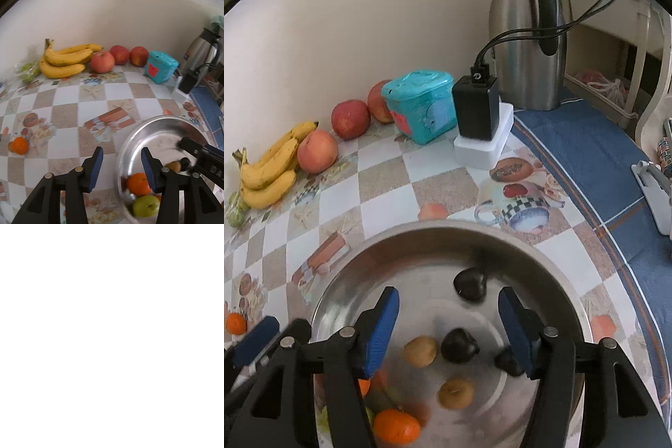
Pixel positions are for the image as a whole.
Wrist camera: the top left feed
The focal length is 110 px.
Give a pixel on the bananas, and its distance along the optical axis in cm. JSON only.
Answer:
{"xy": [64, 62], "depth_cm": 26.7}

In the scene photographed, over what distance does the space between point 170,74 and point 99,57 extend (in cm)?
22.5

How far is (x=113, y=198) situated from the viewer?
0.131 m

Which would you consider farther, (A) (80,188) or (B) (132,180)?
(B) (132,180)

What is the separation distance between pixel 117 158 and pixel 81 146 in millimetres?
75

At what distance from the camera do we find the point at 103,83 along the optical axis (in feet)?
0.930

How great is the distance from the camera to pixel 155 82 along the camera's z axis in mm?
312

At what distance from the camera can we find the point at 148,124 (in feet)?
0.597

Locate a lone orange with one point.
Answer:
(20, 146)

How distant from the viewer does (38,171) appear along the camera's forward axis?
0.143 metres

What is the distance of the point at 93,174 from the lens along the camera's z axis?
3.03 inches

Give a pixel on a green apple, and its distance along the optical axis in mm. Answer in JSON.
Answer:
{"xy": [146, 206], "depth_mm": 88}

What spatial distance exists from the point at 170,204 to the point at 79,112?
224mm

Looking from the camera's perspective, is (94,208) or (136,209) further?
(94,208)

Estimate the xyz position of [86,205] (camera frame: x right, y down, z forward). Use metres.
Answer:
(-0.047, 0.152, 0.119)

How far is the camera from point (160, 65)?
260 millimetres

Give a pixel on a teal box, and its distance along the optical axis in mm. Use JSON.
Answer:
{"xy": [160, 69], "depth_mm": 268}

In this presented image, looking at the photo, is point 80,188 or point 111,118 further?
point 111,118

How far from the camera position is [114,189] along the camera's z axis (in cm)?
14.1

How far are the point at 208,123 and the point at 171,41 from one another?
39.1 cm

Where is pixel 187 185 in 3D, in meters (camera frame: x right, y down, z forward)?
(0.058, 0.056, 0.051)

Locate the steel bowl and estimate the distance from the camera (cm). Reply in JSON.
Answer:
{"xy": [154, 120], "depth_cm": 18.6}
